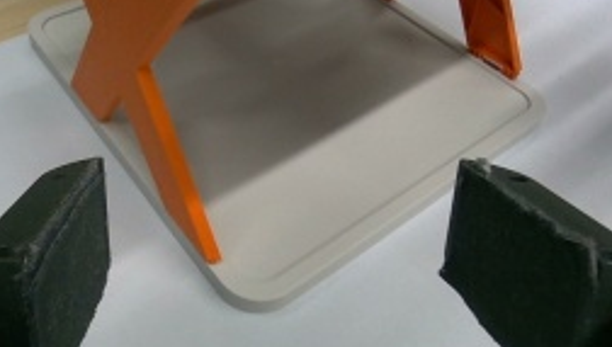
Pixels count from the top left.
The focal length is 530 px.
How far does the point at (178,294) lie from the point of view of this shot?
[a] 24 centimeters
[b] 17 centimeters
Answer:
a
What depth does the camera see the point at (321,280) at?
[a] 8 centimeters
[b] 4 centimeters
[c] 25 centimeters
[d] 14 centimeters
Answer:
c
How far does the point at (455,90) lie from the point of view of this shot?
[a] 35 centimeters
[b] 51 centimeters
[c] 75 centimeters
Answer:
a
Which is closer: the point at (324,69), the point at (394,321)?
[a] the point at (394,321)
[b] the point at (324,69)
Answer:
a
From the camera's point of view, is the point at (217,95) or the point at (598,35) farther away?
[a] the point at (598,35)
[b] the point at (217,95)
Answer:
a
